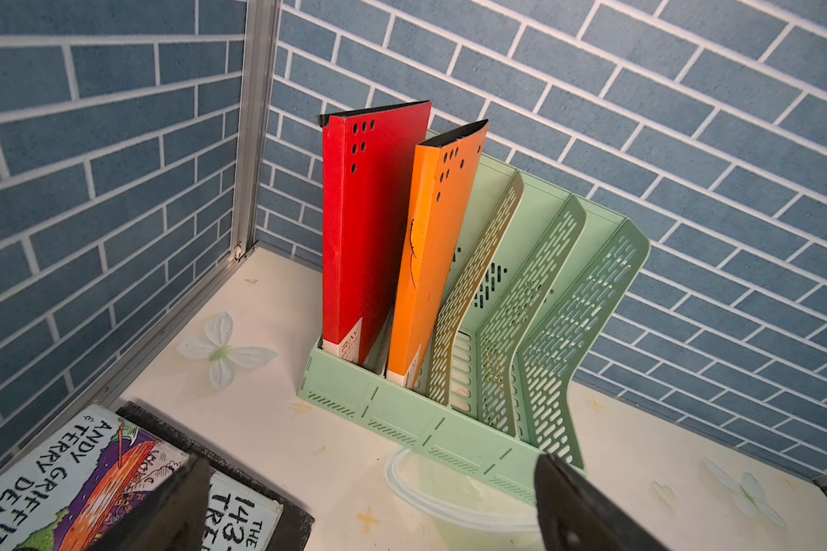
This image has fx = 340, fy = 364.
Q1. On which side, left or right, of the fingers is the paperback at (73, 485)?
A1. Left, judging by the image.

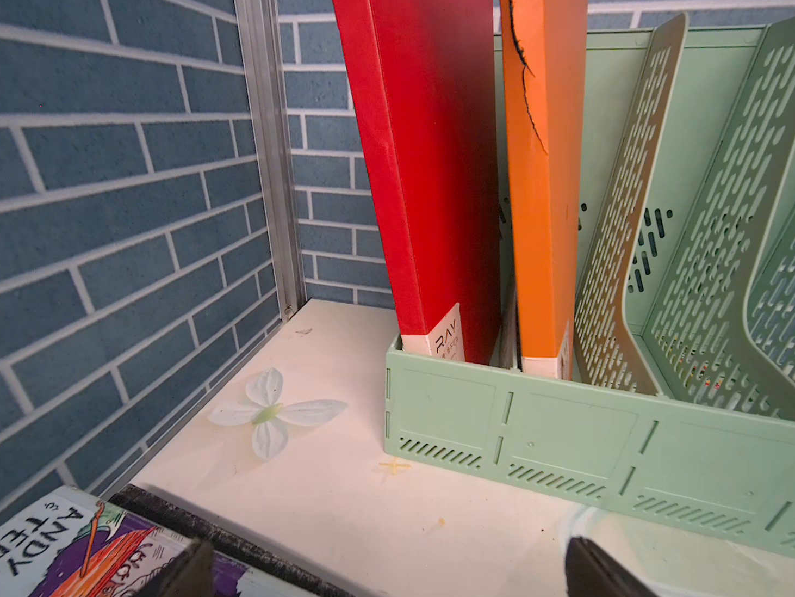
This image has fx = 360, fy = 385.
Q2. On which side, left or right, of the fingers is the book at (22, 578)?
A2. Left, judging by the image.

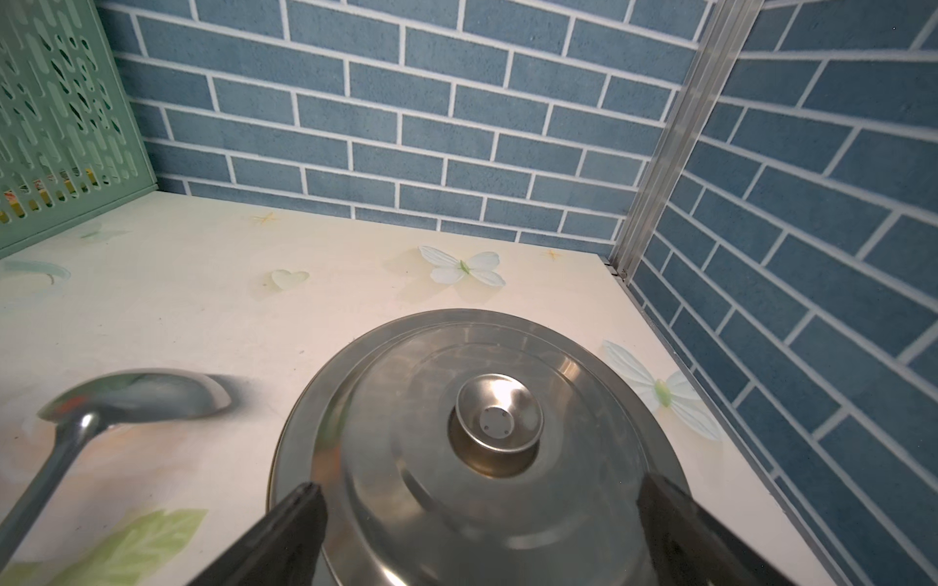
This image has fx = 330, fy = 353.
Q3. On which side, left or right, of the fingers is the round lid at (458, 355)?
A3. Left, judging by the image.

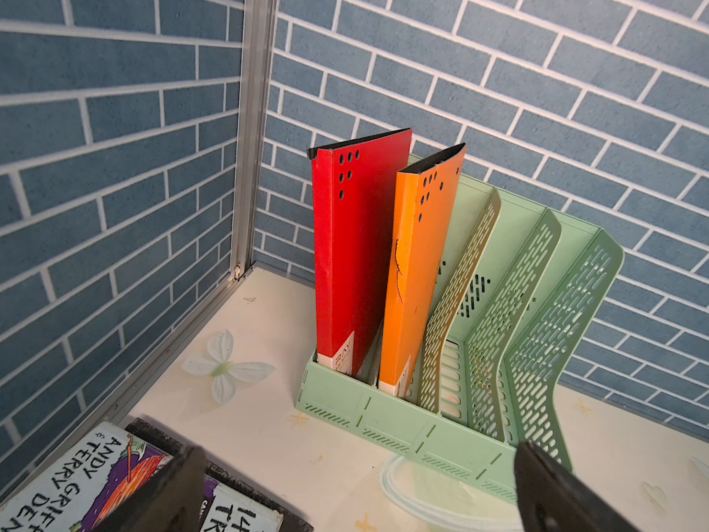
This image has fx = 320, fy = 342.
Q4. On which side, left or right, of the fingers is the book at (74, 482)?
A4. Left, judging by the image.

